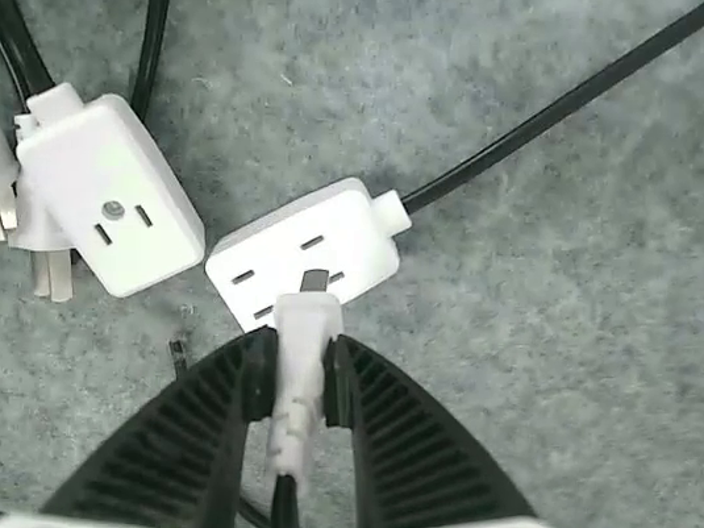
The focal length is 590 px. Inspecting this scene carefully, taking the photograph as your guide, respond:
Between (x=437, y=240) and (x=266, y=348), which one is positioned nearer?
(x=266, y=348)

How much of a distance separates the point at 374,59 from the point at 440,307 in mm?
77

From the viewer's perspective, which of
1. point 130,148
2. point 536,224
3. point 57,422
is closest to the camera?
point 130,148

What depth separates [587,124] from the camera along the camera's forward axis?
16.7cm

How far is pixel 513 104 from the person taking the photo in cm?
16.6

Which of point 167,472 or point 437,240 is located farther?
point 437,240

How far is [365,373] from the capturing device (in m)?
0.12

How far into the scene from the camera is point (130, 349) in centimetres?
19.5

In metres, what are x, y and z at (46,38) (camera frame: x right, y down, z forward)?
(-0.085, -0.062, 0.163)

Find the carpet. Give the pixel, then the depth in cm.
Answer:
[540, 370], 19.3 cm

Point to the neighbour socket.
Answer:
[120,204]

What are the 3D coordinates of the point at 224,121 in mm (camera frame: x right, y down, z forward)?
(-37, -41, 169)

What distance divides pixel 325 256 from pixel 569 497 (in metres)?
0.12

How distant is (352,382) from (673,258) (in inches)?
4.66

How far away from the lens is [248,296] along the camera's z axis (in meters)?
0.17

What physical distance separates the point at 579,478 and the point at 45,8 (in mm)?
221

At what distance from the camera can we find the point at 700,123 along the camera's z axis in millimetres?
166

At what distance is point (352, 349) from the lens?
4.90 inches

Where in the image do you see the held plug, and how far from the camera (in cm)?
(304, 321), 13.3 cm

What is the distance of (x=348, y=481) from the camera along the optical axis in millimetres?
209
